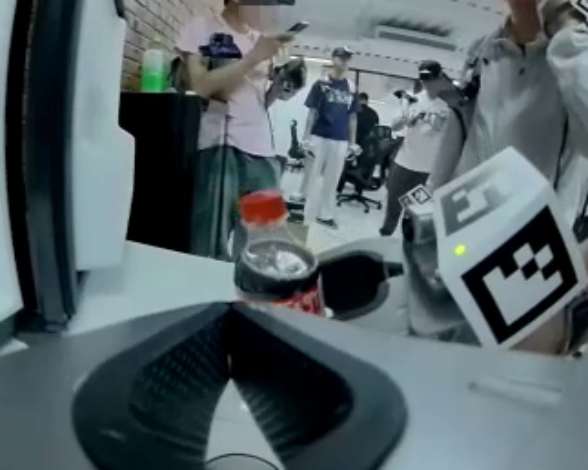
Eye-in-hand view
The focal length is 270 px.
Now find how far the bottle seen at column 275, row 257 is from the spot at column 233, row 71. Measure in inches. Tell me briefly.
Close to 34.2 inches.

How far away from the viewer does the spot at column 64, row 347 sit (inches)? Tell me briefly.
2.4 inches from the camera.

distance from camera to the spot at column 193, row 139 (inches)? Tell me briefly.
It's about 24.0 inches away.

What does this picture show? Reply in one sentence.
A black gripper faces a red-capped bottle of dark drink on a light surface, with several people standing in a room behind it.

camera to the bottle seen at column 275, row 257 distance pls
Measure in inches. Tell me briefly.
Somewhere near 6.7 inches.

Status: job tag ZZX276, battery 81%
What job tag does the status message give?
The job tag is ZZX276.

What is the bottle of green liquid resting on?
A black cabinet-like object

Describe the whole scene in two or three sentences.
In the foreground, black gripper fingers point toward a bottle of dark soda with a red cap, and a white block with black-and-white square markers is on the right. Behind them, several people stand in an office-like room with black office chairs. A brick wall and a bottle of green liquid are at the upper left.

